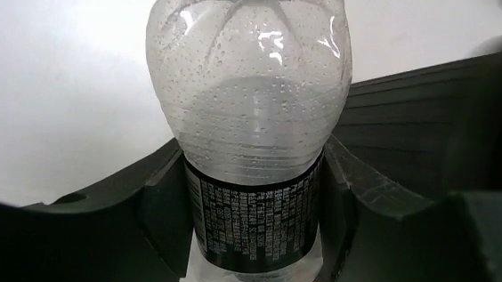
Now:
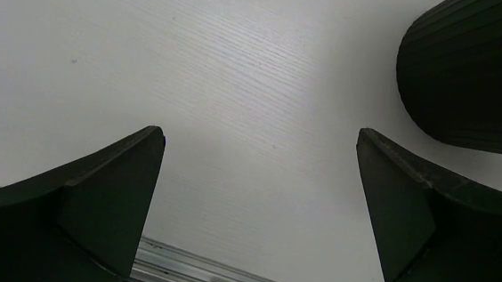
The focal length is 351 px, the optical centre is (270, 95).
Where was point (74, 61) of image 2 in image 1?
out of view
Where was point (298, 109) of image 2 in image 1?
hidden
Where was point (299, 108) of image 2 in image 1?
hidden
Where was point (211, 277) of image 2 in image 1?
out of view
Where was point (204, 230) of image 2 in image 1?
out of view
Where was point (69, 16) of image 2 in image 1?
out of view
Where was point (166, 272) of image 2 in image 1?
out of view
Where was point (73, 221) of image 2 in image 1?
on the gripper
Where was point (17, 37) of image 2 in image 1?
out of view
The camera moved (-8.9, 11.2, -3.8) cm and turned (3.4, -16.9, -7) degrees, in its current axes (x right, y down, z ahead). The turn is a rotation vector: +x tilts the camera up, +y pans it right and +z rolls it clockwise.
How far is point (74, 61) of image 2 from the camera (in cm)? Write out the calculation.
In image 1: out of view, so can't triangulate
Depth ≈ 34.7 cm
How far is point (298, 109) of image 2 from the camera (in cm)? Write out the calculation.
In image 1: hidden, so can't triangulate
Depth ≈ 39.6 cm
